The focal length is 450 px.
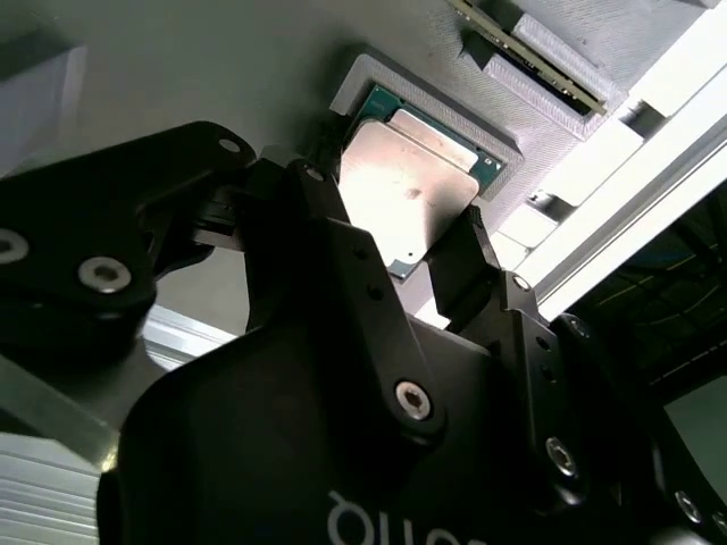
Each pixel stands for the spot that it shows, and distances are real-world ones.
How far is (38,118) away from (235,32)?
0.198ft

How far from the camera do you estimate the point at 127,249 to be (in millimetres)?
69

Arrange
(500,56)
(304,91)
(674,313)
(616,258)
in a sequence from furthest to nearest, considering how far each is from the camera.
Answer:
(674,313), (616,258), (304,91), (500,56)

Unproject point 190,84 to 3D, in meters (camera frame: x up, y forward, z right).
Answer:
(0.056, 0.134, -0.051)

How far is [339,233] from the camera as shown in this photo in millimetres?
93

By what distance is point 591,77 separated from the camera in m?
0.105

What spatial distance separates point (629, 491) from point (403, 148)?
9.8 cm

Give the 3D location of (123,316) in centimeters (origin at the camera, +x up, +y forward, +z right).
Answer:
(-0.6, 6.2, -3.3)

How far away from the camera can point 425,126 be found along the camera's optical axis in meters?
0.126

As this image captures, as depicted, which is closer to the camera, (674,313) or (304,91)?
(304,91)

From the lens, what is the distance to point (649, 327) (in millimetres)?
1368

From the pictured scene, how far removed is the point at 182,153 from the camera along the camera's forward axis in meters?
0.096

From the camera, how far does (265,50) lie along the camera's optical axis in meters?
0.128

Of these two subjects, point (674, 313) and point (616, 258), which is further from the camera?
point (674, 313)

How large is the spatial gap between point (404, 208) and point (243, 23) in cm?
7.0

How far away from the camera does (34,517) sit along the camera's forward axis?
1.170 feet

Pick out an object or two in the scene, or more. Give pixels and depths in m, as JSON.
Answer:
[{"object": "cpu", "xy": [411, 183], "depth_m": 0.135}]

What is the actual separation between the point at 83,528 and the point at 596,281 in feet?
1.427
